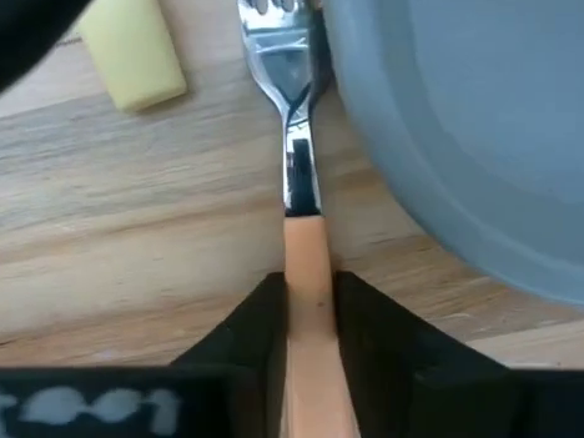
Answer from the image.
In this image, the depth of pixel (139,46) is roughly 0.10 m.
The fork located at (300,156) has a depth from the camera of 0.10 m.
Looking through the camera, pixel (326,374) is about 0.10 m away.
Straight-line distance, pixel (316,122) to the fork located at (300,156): 0.01 m.
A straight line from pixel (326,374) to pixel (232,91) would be 0.08 m long.
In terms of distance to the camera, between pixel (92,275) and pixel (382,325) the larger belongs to pixel (92,275).
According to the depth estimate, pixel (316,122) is 0.11 m from the camera.
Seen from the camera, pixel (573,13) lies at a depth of 0.10 m.
